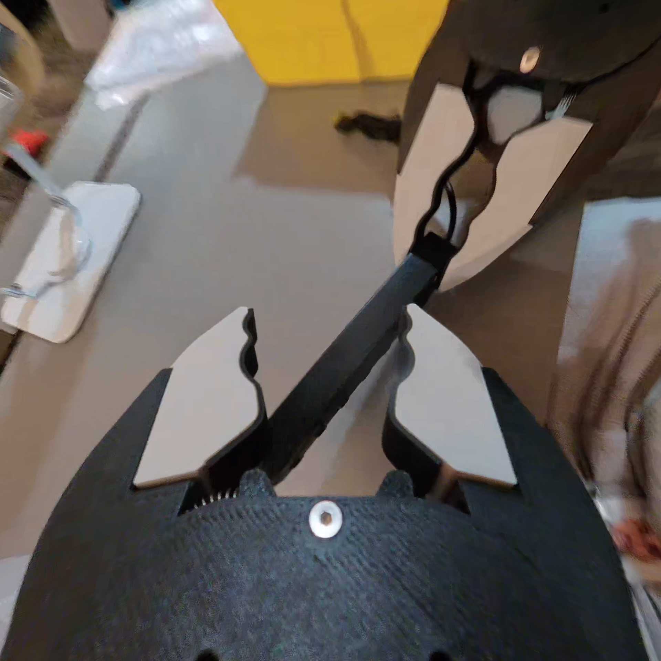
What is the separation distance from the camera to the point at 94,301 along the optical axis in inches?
13.62

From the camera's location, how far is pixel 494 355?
0.656 feet

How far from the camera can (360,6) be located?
0.241 metres

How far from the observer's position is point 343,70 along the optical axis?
0.301 m

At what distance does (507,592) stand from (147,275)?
392mm

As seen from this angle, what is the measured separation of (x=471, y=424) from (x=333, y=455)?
165 millimetres

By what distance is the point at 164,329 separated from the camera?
0.299 metres

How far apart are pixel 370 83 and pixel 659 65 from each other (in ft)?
0.916

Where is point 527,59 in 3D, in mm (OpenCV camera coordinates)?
(81, -111, 113)

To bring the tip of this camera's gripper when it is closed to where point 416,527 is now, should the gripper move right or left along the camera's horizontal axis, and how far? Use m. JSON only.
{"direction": "right", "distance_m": 0.017}

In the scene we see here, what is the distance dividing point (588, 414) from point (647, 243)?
0.534ft

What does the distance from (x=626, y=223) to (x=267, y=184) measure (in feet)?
1.172

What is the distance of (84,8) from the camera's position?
1665mm

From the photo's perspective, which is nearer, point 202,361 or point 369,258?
point 202,361

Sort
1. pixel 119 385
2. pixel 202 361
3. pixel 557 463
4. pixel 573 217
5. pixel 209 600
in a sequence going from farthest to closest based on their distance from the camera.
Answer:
1. pixel 119 385
2. pixel 573 217
3. pixel 202 361
4. pixel 557 463
5. pixel 209 600

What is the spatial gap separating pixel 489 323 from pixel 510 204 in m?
0.096

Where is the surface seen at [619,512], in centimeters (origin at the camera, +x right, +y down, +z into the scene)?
(22.5, 14.2, 21.7)

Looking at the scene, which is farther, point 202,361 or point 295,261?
point 295,261

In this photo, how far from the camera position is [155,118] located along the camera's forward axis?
1.352ft

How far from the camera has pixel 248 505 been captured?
0.052m

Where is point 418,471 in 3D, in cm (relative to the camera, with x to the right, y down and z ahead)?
(2.2, 3.5, 6.8)

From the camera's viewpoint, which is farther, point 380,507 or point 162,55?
point 162,55

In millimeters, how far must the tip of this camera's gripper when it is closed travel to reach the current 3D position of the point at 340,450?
125

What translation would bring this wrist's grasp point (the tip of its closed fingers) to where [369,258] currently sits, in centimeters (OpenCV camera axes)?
(3.6, -5.6, 10.5)

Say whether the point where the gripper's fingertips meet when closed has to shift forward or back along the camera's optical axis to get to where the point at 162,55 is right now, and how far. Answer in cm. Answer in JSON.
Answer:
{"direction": "forward", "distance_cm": 30.8}

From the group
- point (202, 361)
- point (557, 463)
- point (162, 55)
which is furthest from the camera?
point (162, 55)

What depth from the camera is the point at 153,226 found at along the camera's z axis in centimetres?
35.0
